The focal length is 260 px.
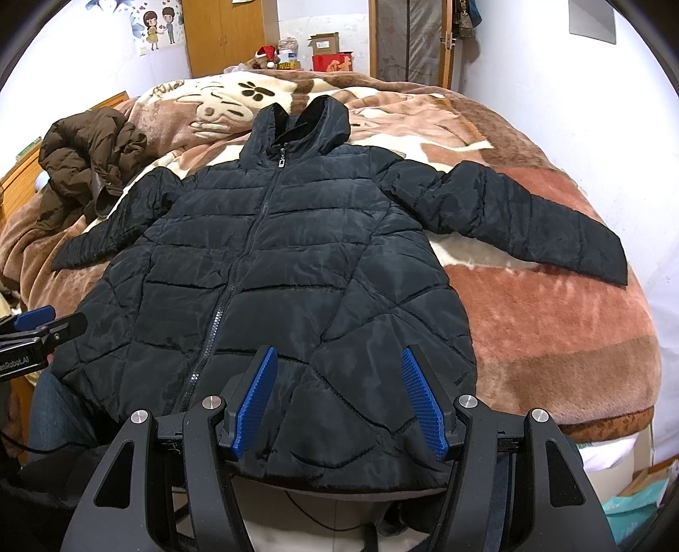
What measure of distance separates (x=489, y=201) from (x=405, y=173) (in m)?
0.148

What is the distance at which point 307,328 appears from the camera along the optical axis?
0.230 m

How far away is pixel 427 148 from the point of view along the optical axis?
1.752 feet

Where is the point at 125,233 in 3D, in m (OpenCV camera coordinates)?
(-0.404, -0.098, 0.367)

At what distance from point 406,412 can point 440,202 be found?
0.919ft

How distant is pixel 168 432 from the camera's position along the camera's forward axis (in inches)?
2.41

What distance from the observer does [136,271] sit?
0.958ft

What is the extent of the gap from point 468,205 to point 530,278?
5.27 inches

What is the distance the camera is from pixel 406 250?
0.952 feet

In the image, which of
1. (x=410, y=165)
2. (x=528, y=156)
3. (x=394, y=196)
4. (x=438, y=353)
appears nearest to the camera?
(x=438, y=353)

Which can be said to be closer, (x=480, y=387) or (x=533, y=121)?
(x=480, y=387)

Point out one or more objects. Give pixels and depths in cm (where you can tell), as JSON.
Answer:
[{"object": "black quilted hooded jacket", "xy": [271, 271], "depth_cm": 28.7}, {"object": "wardrobe", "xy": [224, 33]}, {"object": "crumpled brown jacket", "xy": [85, 156]}]

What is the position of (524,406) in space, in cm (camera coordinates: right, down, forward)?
(18.3, 11.8, 18.7)

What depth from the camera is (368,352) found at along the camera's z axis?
20.5 cm

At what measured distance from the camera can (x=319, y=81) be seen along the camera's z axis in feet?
2.711

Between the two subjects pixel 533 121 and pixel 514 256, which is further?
pixel 533 121

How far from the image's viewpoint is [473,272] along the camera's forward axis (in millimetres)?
313

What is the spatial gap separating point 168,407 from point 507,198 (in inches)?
19.59
